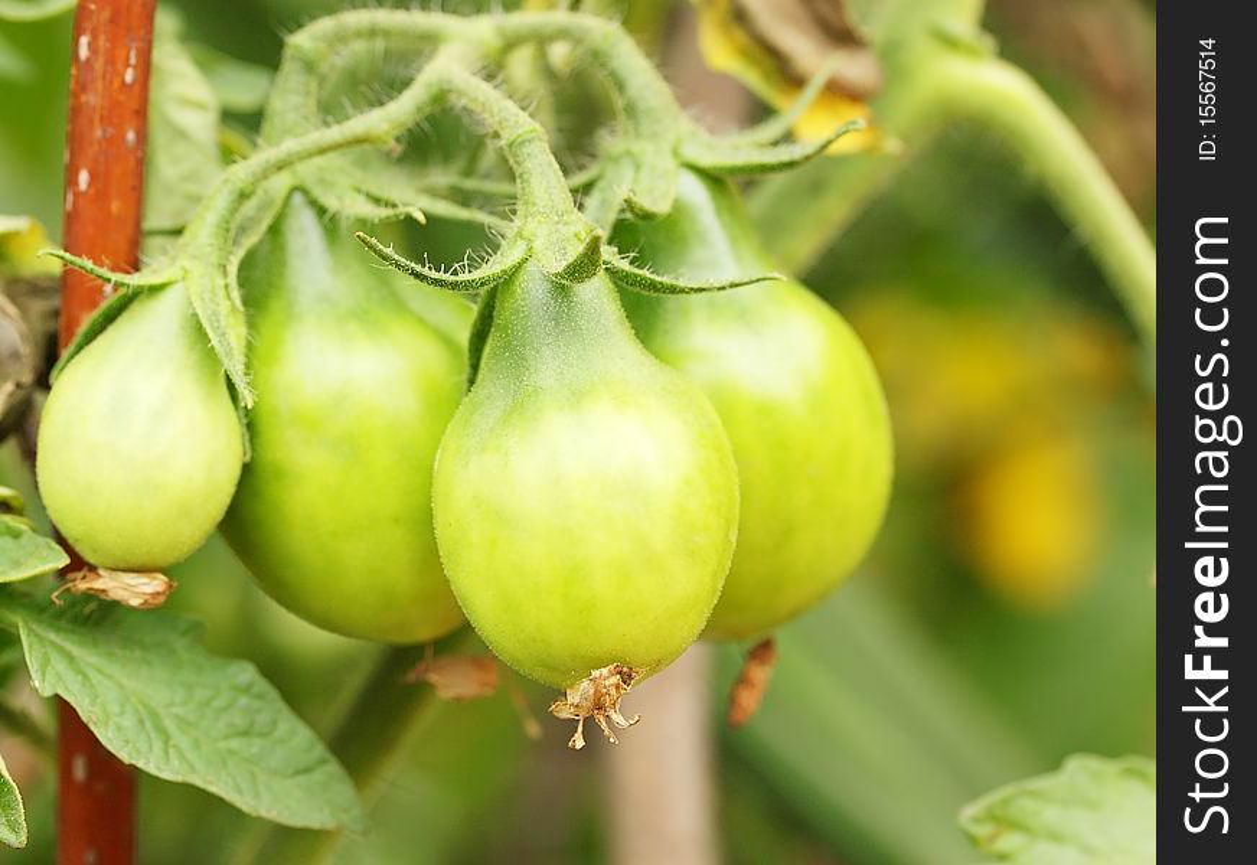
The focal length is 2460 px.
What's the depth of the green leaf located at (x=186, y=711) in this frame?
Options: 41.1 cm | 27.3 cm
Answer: 27.3 cm
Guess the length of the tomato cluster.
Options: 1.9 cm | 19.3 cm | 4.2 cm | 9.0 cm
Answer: 9.0 cm
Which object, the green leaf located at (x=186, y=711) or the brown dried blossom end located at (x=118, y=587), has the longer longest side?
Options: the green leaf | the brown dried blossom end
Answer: the green leaf
